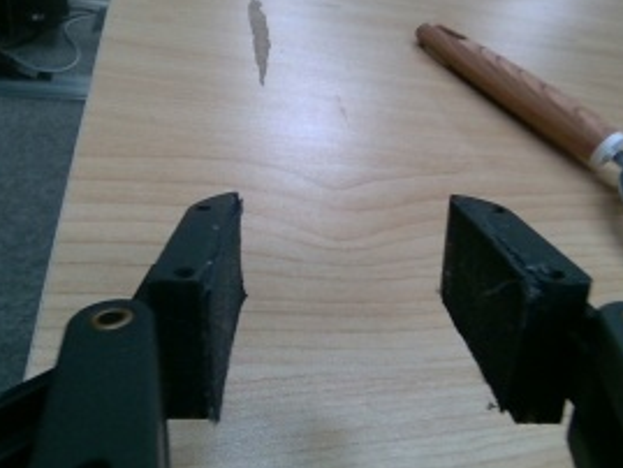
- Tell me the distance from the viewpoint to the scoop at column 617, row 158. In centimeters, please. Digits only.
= 22.4
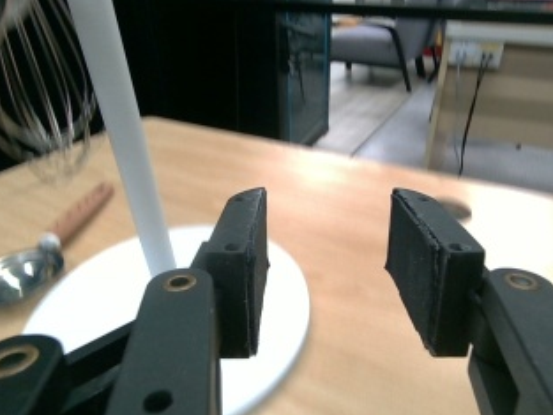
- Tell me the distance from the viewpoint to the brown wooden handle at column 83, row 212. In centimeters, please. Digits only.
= 41.8
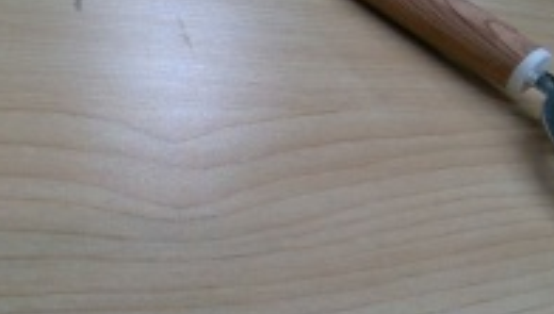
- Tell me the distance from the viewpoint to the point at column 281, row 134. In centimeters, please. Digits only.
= 18.7
